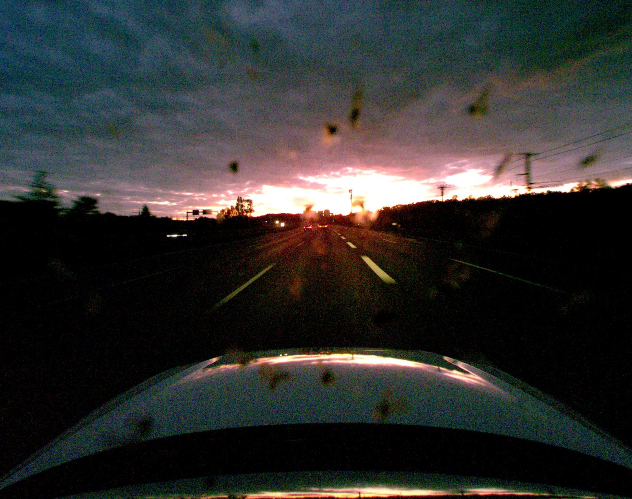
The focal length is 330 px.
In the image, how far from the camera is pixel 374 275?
9958 mm

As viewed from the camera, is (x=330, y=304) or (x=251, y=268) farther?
(x=251, y=268)

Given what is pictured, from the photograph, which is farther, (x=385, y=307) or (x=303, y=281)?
(x=303, y=281)

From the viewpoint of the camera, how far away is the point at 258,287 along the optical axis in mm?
8526

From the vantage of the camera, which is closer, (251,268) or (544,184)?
(251,268)

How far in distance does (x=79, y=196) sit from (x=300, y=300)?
196 ft

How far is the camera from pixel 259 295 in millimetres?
7461

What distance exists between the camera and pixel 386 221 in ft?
257

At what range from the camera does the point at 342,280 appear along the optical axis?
9.24 metres

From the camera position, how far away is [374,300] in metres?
6.74

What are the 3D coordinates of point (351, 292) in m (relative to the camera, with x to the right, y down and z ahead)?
(0.80, 0.94, 7.56)

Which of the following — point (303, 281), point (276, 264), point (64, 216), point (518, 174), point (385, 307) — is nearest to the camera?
point (385, 307)

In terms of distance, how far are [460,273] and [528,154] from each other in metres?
50.6

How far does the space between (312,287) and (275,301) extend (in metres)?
1.57

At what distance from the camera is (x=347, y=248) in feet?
67.9

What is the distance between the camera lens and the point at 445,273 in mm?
9942

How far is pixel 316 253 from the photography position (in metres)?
17.5

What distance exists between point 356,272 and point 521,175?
5071 cm

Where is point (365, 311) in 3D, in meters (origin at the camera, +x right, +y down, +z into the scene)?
(0.86, 1.06, 5.95)

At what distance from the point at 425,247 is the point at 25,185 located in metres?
51.2

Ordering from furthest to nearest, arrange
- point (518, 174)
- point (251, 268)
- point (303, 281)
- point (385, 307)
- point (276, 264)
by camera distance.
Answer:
point (518, 174) → point (276, 264) → point (251, 268) → point (303, 281) → point (385, 307)

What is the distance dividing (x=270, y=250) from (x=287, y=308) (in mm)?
14978

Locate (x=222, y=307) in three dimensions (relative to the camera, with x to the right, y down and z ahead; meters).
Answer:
(-1.78, 1.08, 6.47)
